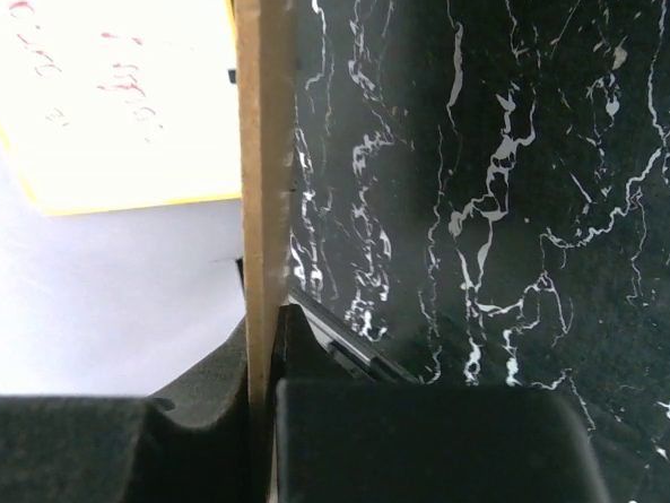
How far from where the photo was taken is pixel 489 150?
30.4cm

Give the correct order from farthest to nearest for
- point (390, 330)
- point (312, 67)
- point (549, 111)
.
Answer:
point (390, 330)
point (312, 67)
point (549, 111)

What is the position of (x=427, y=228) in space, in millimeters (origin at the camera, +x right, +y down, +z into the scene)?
(69, -17, 377)

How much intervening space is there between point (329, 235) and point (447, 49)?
9.50 inches

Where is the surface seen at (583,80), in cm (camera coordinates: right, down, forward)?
(11.9, -8.2, 24.4)

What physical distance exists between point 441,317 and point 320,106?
205mm

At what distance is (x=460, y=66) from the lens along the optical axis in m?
0.297

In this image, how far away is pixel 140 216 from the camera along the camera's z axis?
626mm

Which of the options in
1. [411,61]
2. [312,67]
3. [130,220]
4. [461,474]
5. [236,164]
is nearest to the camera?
[461,474]

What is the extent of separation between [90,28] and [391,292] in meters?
0.370

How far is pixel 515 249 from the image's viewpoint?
0.318m

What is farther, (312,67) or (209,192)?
(209,192)

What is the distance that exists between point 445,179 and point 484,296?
0.088 meters

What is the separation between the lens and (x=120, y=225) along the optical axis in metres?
0.613

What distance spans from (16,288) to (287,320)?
0.579m

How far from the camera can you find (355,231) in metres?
0.459

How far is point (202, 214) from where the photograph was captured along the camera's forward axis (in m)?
0.680

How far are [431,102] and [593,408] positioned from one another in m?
0.220

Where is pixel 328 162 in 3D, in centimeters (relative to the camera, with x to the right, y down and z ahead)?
(-0.7, -8.2, 45.1)

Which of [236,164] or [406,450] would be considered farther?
[236,164]

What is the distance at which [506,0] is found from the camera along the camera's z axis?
258 millimetres

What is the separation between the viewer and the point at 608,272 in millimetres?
273
